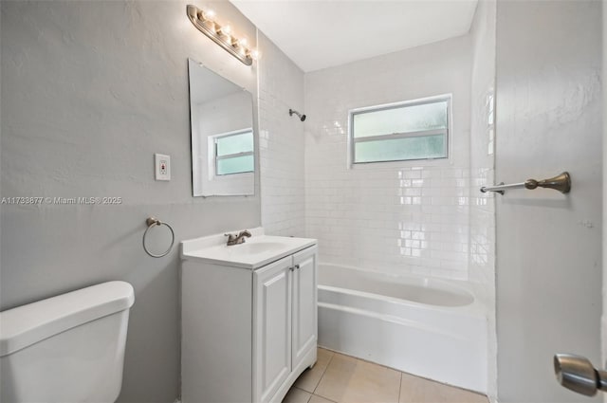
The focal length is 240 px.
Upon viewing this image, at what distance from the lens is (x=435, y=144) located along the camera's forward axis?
2316 millimetres

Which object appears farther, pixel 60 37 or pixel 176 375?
pixel 176 375

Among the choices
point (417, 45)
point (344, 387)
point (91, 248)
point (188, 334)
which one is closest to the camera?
point (91, 248)

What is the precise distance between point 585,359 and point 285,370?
4.49 feet

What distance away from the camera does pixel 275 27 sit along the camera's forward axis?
201cm

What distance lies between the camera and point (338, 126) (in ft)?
8.68

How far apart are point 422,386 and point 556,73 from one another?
1.78 m

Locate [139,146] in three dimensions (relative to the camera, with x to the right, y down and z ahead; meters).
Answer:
(-0.79, -0.27, 1.17)

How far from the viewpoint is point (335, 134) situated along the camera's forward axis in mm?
2656

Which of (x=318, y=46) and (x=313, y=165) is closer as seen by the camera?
(x=318, y=46)

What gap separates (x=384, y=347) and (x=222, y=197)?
156 cm

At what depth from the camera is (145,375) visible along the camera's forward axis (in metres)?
1.19

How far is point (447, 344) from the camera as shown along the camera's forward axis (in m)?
1.57

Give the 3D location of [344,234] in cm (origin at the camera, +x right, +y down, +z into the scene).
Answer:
(45, 36, 265)

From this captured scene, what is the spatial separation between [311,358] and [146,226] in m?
1.35

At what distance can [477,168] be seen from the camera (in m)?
1.84

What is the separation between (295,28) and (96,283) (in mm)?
2196

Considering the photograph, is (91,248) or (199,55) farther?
(199,55)

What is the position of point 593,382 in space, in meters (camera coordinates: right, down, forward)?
(0.38, 0.24, 0.32)

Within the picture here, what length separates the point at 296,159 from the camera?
2627 millimetres

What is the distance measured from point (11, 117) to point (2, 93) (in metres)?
0.07

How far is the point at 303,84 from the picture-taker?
276cm

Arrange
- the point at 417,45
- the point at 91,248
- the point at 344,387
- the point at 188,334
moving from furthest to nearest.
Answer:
the point at 417,45 → the point at 344,387 → the point at 188,334 → the point at 91,248
